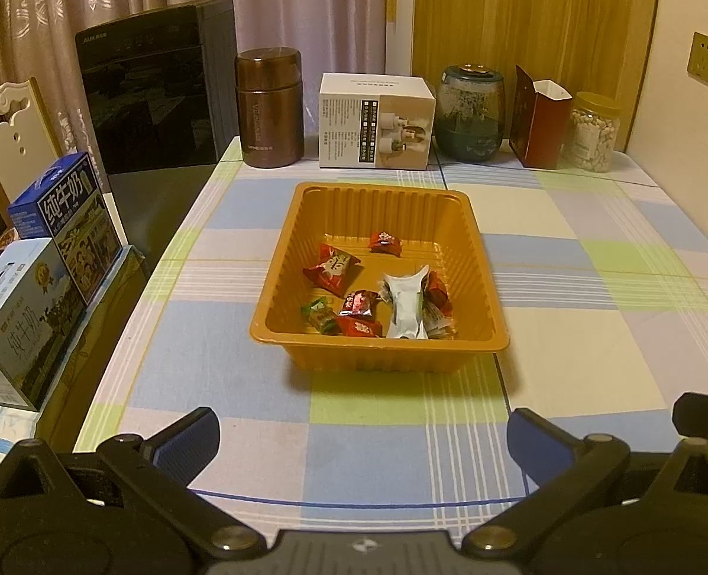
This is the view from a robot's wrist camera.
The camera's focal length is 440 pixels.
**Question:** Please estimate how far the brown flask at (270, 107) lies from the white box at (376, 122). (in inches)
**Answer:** 6.8

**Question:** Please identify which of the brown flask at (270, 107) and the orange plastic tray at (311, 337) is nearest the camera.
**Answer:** orange plastic tray

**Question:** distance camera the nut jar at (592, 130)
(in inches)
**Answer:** 27.2

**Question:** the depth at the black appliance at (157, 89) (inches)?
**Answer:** 32.1

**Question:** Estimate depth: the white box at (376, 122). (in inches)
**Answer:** 26.1

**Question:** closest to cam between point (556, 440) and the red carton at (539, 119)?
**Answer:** point (556, 440)

